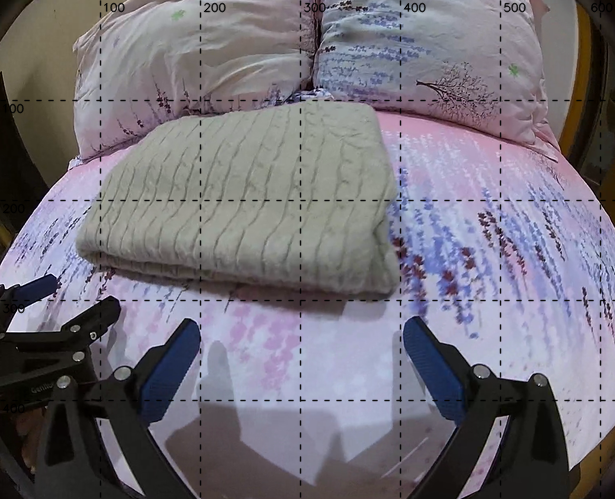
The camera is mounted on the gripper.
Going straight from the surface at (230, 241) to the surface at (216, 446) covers 10.6 cm.
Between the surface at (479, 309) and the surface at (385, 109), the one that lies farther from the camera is the surface at (385, 109).
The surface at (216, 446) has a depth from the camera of 8.5 cm.
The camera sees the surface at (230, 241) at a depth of 12.3 cm.
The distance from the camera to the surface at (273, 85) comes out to 30.0 cm.
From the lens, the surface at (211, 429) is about 9.0 cm away.
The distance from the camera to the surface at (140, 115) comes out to 30.7 cm.
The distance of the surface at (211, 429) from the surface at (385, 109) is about 40.4 cm.
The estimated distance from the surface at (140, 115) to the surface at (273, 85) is 23.6 cm.
